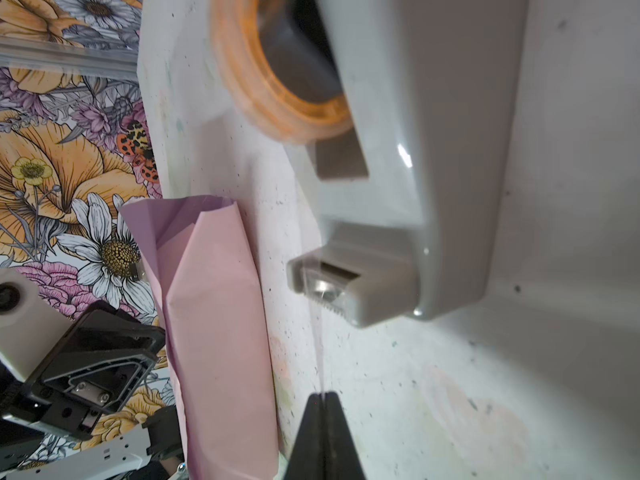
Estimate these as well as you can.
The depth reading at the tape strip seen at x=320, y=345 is 17 centimeters.
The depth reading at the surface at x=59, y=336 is 24 centimeters.
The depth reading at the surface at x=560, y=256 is 6 centimeters.
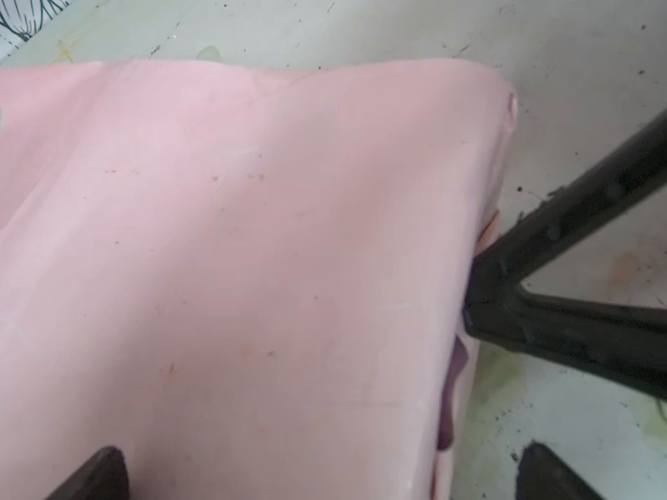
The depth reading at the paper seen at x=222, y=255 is 11 centimeters.
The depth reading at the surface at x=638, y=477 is 14 centimeters.
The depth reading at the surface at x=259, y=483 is 9 centimeters.
